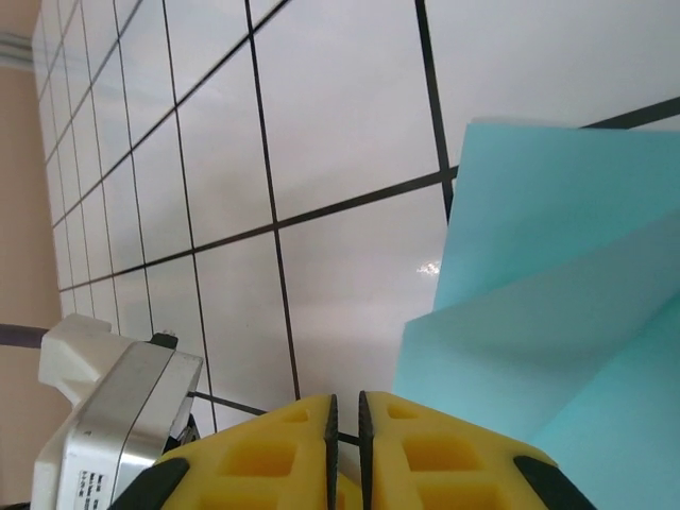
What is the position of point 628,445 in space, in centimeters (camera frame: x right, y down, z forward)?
(7.4, 4.7, 10.6)

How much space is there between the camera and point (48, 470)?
104 millimetres

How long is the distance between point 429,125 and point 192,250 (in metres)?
0.197

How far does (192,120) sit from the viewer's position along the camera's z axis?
0.270 metres

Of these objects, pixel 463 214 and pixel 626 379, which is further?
pixel 463 214

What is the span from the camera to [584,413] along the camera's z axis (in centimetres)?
11.1

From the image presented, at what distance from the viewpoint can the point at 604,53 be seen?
0.340ft

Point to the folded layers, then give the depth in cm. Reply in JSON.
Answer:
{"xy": [551, 309], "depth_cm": 11.3}

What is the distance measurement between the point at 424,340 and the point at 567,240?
0.060 m

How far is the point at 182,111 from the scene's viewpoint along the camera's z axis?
28.1 cm

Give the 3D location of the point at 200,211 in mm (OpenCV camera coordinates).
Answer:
(-90, -31, 271)

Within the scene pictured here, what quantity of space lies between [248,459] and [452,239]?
0.314 feet

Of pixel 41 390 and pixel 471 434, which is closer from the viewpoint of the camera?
pixel 471 434

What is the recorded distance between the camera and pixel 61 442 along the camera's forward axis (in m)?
0.106

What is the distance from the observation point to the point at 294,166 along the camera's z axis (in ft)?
0.645

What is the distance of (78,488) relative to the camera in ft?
0.342

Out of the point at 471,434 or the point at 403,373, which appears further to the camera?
the point at 403,373

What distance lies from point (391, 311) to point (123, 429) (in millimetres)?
96
